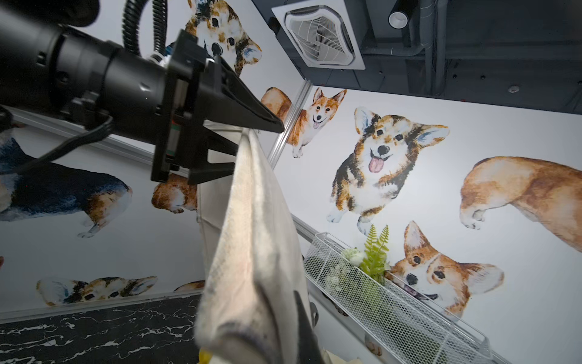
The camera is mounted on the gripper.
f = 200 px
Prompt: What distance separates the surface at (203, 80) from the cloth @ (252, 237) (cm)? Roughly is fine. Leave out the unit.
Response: 9

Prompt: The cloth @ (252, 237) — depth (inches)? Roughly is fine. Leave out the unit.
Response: 4

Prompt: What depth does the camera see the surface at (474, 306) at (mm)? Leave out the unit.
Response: 472

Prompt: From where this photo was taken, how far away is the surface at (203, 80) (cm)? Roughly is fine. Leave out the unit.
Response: 12

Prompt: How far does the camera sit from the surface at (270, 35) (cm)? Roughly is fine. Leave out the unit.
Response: 70

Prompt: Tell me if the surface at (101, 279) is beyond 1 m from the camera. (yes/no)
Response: No.

